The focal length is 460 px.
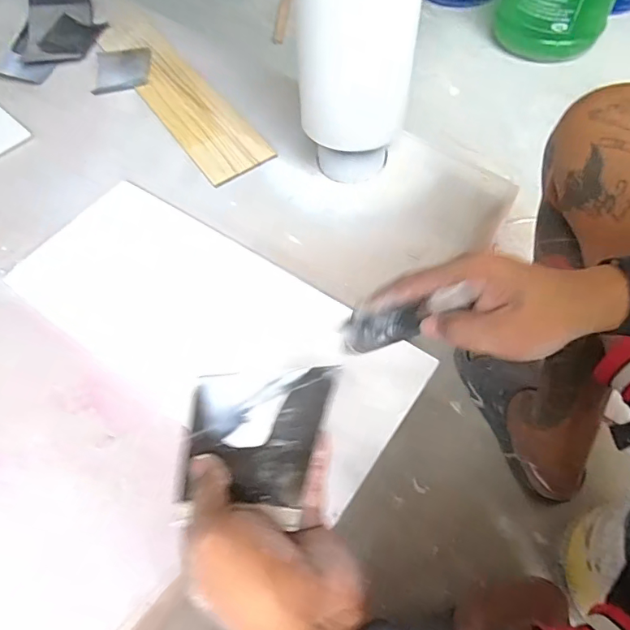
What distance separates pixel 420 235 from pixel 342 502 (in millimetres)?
402

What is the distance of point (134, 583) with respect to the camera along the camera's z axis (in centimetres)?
49.0

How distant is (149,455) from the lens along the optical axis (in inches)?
21.83

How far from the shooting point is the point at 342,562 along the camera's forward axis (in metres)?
0.251

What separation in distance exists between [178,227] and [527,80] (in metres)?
0.927

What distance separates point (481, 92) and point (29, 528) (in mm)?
1205

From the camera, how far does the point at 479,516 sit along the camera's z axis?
0.638 m

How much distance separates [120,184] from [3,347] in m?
0.312

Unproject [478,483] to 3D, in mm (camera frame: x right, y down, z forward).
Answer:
(230, 237, 653)

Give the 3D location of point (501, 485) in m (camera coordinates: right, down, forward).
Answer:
(0.262, 0.239, 0.653)

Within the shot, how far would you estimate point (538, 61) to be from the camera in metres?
1.123

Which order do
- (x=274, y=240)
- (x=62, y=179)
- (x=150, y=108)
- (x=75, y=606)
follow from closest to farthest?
(x=75, y=606) < (x=274, y=240) < (x=62, y=179) < (x=150, y=108)

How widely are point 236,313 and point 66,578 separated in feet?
1.166

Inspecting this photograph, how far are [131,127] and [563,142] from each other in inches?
29.27

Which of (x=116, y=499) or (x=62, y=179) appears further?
(x=62, y=179)

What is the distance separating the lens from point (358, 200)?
29.13 inches

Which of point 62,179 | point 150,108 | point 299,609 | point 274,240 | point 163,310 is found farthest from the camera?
point 150,108

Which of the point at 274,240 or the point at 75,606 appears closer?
the point at 75,606

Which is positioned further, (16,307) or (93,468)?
(16,307)

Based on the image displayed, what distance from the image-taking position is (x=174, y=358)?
601mm

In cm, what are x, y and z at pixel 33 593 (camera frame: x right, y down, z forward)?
(-29.9, 29.5, 49.3)

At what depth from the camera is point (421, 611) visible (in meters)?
0.576

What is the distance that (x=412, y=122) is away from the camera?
3.421 ft
